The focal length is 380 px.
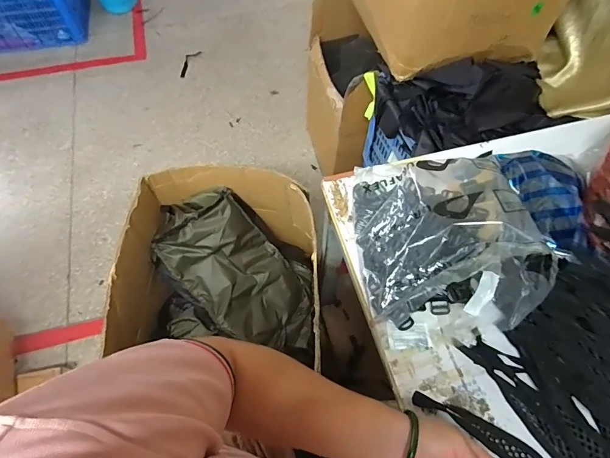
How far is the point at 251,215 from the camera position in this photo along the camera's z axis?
116.7 centimetres

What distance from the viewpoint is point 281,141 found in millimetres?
1629

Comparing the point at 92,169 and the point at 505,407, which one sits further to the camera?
the point at 92,169

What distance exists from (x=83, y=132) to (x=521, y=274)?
5.654 ft

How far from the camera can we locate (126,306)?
34.08 inches

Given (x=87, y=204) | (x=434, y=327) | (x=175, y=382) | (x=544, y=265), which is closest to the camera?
(x=175, y=382)

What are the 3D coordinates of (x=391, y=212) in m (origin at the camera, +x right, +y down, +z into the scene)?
(0.135, -0.026, 0.592)

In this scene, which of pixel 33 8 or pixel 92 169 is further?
pixel 33 8

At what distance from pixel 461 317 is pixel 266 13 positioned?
84.25 inches

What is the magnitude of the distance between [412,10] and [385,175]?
45.3cm

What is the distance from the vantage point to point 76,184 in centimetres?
150.5

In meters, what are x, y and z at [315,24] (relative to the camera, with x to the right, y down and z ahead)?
(0.034, -0.692, 1.282)

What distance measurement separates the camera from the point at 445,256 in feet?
1.726

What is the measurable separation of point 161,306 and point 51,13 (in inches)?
64.84

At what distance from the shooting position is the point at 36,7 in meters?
1.744

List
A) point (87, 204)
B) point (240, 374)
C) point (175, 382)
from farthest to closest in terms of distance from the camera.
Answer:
1. point (87, 204)
2. point (240, 374)
3. point (175, 382)

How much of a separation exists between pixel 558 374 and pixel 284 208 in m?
0.745

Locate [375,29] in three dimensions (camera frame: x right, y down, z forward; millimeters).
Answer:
(186, -523, 995)

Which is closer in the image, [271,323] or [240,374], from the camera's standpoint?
[240,374]

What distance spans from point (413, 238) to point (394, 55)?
23.54 inches

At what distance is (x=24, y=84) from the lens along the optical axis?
1784mm

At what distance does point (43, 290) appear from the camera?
1.324 meters

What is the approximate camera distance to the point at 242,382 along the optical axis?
383 millimetres
